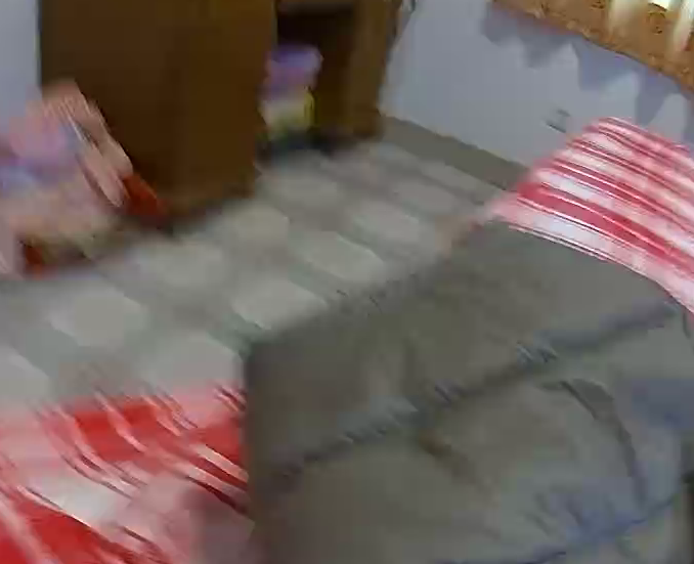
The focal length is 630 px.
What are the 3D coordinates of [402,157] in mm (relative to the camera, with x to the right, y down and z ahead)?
(199, -457, 2267)

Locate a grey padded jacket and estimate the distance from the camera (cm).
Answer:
(506, 499), 17.9 cm

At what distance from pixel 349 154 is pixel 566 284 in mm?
1996

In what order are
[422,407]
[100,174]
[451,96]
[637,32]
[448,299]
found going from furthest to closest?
[451,96] → [637,32] → [100,174] → [448,299] → [422,407]

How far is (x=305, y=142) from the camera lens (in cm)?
208.2

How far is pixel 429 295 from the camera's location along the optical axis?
0.269m

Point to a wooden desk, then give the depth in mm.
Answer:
[209,48], 1242 mm

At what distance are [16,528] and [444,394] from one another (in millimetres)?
184

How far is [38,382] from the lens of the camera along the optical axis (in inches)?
41.27

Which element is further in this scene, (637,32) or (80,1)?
(637,32)

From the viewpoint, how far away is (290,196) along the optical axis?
183.4 centimetres

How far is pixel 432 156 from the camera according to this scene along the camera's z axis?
2.296 m

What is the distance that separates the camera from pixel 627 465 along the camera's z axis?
0.639ft

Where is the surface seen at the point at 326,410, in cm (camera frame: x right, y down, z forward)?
(-0.7, 4.6, 22.3)

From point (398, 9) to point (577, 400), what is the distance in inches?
73.05

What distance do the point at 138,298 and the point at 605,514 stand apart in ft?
4.038

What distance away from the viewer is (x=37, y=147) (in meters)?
1.210

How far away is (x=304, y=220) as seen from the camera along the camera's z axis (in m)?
1.717

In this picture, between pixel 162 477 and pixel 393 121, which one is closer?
pixel 162 477
